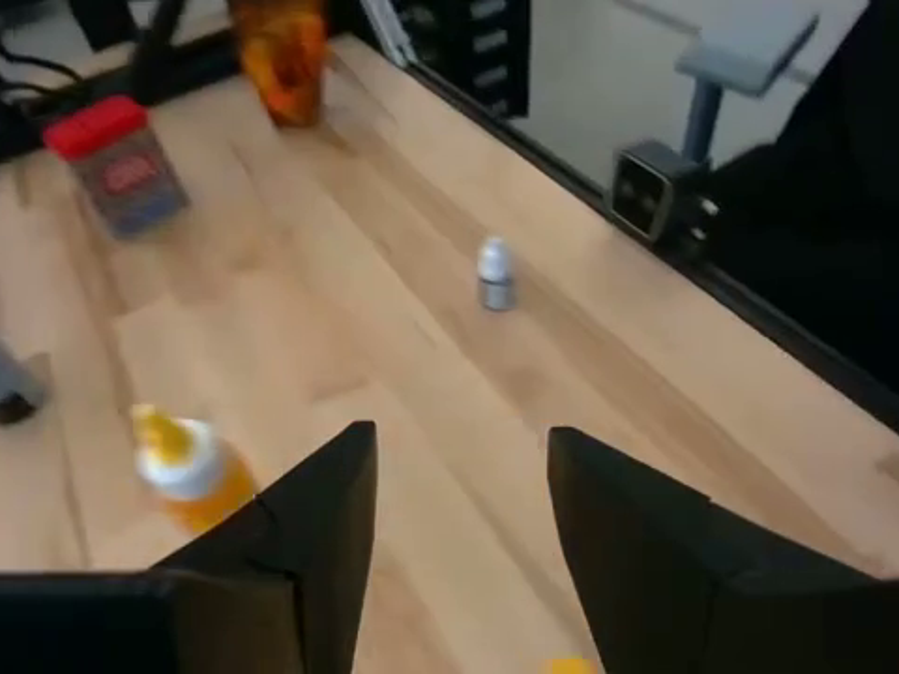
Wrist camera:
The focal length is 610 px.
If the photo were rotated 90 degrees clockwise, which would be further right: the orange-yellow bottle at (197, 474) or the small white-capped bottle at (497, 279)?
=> the small white-capped bottle
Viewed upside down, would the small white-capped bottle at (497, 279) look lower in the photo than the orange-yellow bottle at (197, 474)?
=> yes
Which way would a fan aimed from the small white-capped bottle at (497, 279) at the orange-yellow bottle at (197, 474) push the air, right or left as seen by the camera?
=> left
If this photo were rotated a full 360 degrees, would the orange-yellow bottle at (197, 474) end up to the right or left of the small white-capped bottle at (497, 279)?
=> left
